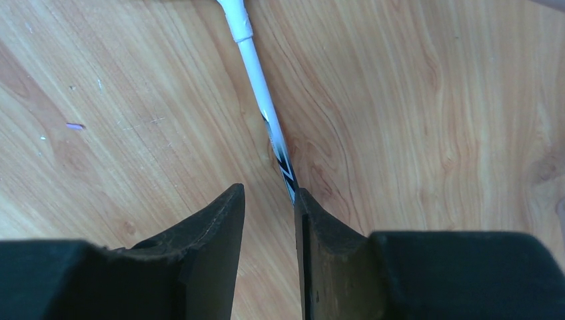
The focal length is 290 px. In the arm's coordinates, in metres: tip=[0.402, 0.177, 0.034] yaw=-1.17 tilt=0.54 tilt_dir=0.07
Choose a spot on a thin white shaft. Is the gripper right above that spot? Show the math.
Thin white shaft: pixel (263, 93)
Where the gripper would land: (264, 179)
Gap right in the picture ≈ 0.000 m
Gap up in the picture ≈ 0.050 m
Picture right, in the arm's axes = (cos(yaw), sin(yaw)) = (cos(-1.17), sin(-1.17)) = (0.390, -0.921)
Picture up, in the arm's axes = (-sin(yaw), cos(yaw)) = (0.921, 0.390)
Move = gap right · picture right + gap up · picture up = 0.000 · (0.390, -0.921) + 0.050 · (0.921, 0.390) = (0.046, 0.020) m
Target = tip + move = (0.402, 0.177) + (0.046, 0.020) = (0.448, 0.197) m
Distance to move = √(0.046² + 0.020²) = 0.050 m
Lined up (within 0.02 m)? 0.050 ≥ 0.02, so no
